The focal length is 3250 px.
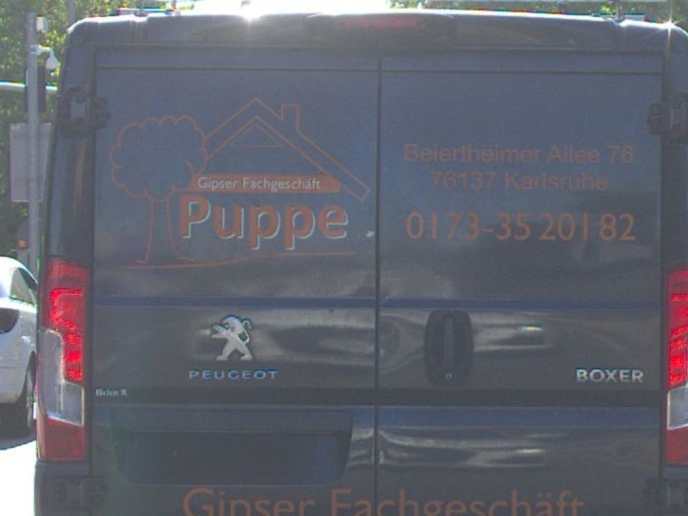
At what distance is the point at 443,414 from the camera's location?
9.36 metres

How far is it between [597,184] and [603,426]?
0.69 m

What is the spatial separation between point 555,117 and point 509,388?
79 cm

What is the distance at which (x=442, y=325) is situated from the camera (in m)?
9.32

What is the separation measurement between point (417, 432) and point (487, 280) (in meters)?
0.49

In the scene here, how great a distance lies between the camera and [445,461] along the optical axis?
9.31m

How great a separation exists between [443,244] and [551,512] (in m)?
0.83

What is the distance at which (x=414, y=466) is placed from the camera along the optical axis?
9.35 metres

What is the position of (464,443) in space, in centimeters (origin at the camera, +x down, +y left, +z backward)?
(53, -35, -938)

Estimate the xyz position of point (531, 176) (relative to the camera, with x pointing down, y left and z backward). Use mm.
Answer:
(-231, -541, -9334)

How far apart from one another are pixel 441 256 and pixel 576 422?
628 mm

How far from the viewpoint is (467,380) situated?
30.6ft

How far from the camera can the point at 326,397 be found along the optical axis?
9.33m

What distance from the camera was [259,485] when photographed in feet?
30.7

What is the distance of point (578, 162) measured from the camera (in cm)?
936

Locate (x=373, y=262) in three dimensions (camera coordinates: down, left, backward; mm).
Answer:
(11, -84, -9314)

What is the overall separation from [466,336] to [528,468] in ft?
1.37

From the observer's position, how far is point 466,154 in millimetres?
9336
